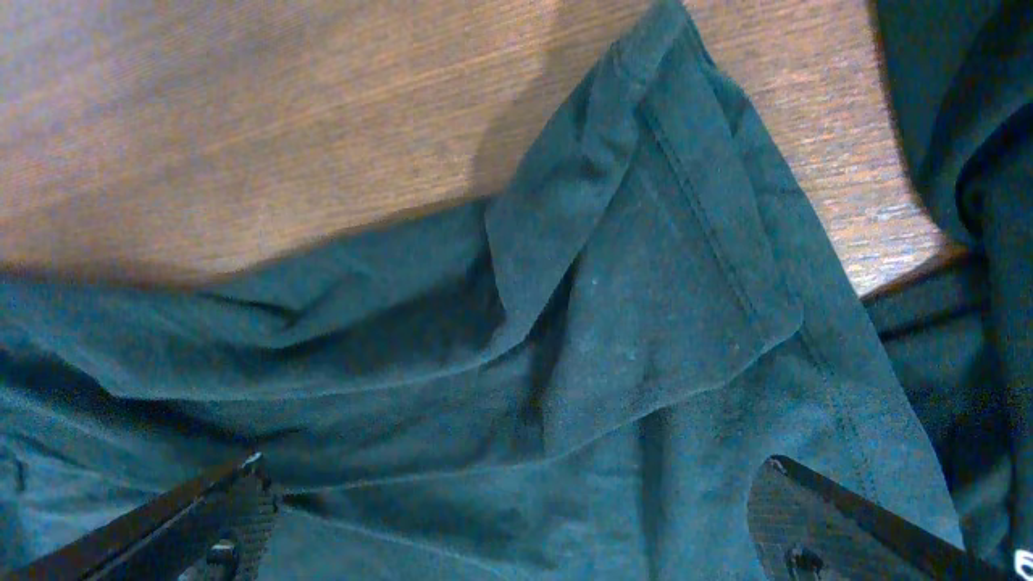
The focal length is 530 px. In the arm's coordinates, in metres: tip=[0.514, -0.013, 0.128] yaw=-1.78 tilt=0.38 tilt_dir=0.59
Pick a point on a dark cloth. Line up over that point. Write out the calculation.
Dark cloth: pixel (518, 376)
Going straight down, the gripper lands at: (593, 334)
Error right in the image ≈ -0.034 m
Error up in the image ≈ -0.027 m
Image right, in the arm's axes = (cos(yaw), sin(yaw)) = (cos(-1.78), sin(-1.78)) = (-0.208, -0.978)
Image up, in the arm's axes = (-sin(yaw), cos(yaw)) = (0.978, -0.208)
Move = error right · image right + error up · image up = -0.034 · (-0.208, -0.978) + (-0.027) · (0.978, -0.208) = (-0.019, 0.039) m
New position = tip + move = (0.514, -0.013) + (-0.019, 0.039) = (0.495, 0.026) m
Distance to move = √((-0.019)² + 0.039²) = 0.043 m
Lined up already (within 0.02 m)? 0.043 ≥ 0.02, so no
